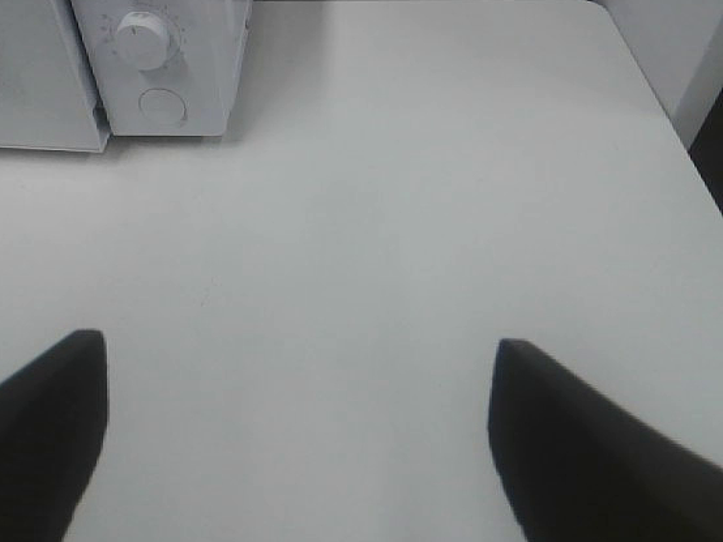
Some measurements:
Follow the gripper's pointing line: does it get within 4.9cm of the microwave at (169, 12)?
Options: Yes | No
No

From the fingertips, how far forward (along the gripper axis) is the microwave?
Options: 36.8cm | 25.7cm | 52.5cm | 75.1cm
36.8cm

